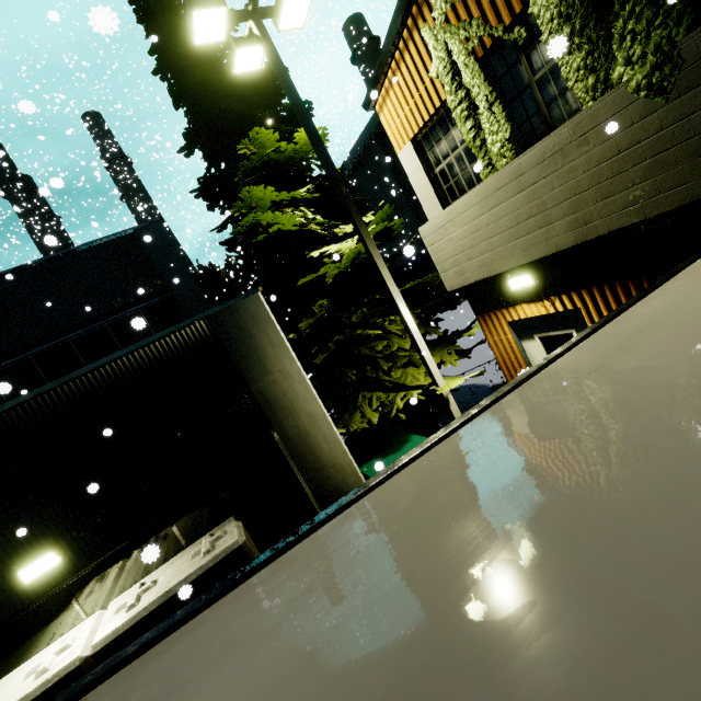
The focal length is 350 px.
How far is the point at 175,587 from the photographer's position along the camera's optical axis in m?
4.41

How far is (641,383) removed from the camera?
4.22 feet

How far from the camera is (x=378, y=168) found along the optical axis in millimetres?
30703

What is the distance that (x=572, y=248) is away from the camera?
5.29m

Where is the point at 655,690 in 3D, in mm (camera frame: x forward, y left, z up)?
(508, -442, -493)

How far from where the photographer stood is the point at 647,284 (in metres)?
4.71

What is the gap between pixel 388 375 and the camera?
8625 millimetres

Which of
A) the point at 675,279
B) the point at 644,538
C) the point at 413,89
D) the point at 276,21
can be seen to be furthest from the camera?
the point at 276,21

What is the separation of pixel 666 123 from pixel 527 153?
156cm

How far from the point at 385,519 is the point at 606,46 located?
17.7 feet

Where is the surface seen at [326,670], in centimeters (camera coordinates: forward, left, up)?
(76, 5, -69)

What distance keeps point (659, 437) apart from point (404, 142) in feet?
24.1

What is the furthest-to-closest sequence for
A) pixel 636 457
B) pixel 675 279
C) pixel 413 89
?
pixel 413 89 > pixel 675 279 > pixel 636 457

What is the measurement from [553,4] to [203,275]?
26.3 m

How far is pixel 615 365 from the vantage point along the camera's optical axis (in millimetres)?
1515

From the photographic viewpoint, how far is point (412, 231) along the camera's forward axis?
31.1m

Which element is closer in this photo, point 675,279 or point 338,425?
point 675,279

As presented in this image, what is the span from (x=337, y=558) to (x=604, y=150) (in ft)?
17.6

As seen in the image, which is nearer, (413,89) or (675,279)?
(675,279)

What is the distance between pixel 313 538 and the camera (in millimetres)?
1266

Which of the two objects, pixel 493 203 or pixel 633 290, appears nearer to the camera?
pixel 633 290

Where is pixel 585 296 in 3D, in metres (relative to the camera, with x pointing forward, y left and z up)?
(5.48, -3.67, 0.85)

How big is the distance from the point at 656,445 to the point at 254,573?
130cm
